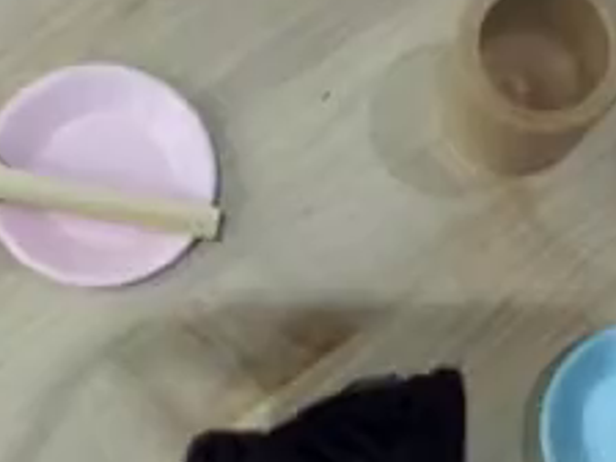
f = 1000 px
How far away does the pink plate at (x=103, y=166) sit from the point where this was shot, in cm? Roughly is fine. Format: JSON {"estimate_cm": 37}
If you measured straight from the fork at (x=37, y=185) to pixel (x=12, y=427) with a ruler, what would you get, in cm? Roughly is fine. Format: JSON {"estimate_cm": 8}
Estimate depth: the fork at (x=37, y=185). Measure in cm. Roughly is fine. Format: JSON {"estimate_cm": 36}
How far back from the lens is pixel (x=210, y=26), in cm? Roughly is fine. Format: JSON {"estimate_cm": 39}
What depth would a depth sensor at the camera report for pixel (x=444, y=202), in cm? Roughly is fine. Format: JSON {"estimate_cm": 37}
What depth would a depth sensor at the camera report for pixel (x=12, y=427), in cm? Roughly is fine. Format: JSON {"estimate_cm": 36}
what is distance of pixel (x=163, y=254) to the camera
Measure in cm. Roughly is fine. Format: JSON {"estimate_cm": 36}
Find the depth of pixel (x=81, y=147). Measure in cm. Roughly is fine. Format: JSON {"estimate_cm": 38}
